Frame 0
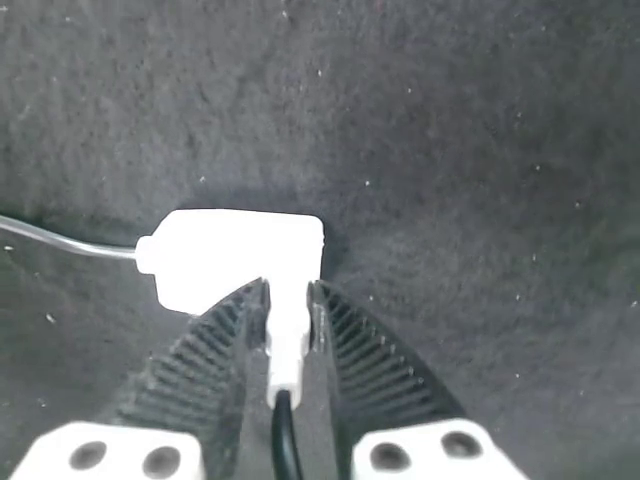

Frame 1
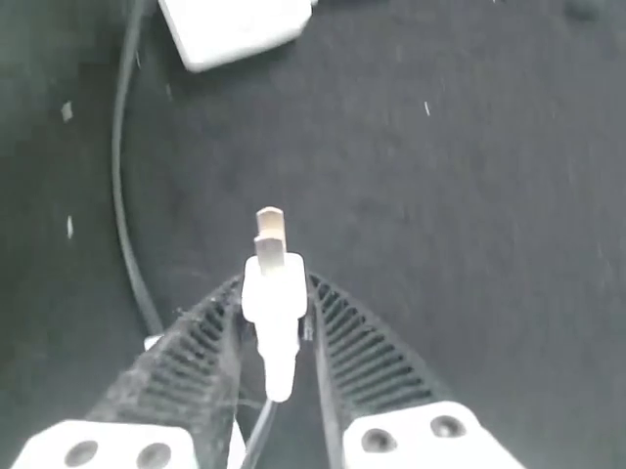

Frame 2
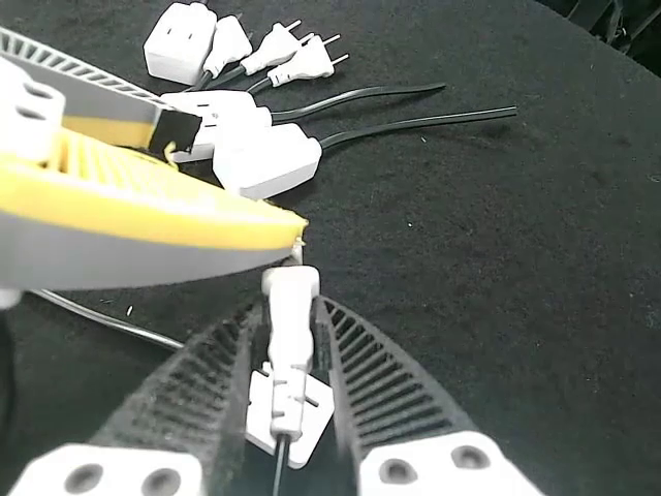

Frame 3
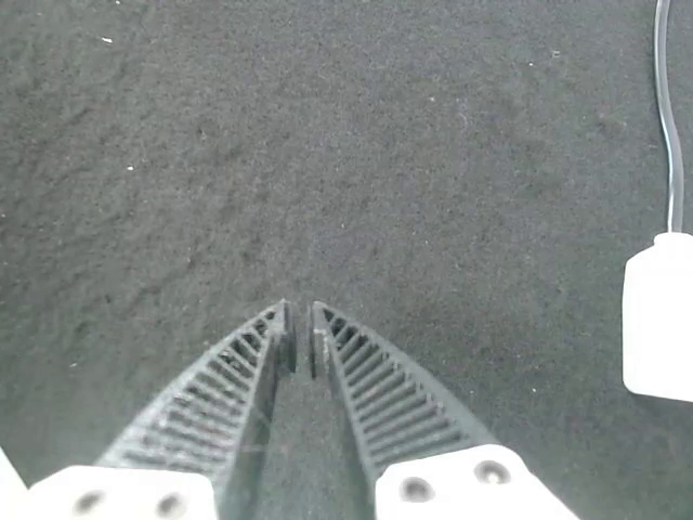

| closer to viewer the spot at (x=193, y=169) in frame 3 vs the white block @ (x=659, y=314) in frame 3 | The white block @ (x=659, y=314) in frame 3. |
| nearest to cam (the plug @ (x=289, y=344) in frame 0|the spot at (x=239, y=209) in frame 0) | The plug @ (x=289, y=344) in frame 0. |
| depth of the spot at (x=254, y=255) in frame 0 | 14 centimeters. |
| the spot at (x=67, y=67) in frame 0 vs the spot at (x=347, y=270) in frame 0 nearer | The spot at (x=67, y=67) in frame 0. |
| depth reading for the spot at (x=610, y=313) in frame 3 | 17 centimeters. |
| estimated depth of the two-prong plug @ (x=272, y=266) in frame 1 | 12 centimeters. |
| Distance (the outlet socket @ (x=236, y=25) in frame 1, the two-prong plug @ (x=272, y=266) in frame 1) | 9 centimeters. |
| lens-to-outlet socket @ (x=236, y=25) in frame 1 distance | 16 centimeters. |
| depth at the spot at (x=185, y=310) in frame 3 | 17 centimeters. |
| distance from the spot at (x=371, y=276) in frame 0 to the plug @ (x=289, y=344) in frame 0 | 4 centimeters. |
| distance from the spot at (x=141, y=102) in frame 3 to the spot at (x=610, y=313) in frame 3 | 19 centimeters. |
